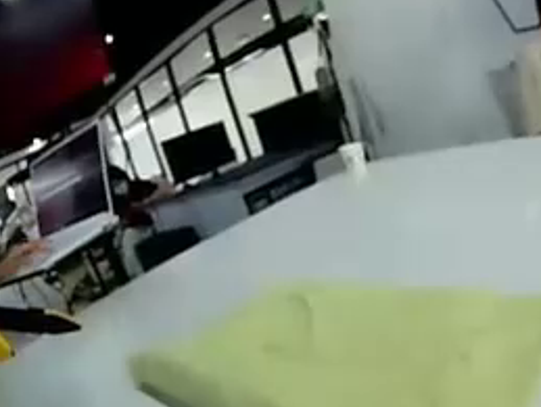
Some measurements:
Looking at this photo, what's the depth of the surface at (x=479, y=316)? [metres] Format: JSON
=> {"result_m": 0.32}
how far away is the surface at (x=65, y=184) from the camera in this shot
[metres] Format: JSON
=> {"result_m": 1.09}
Compute the depth of the surface at (x=473, y=138) in camera coordinates. [metres] Format: JSON
=> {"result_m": 2.67}
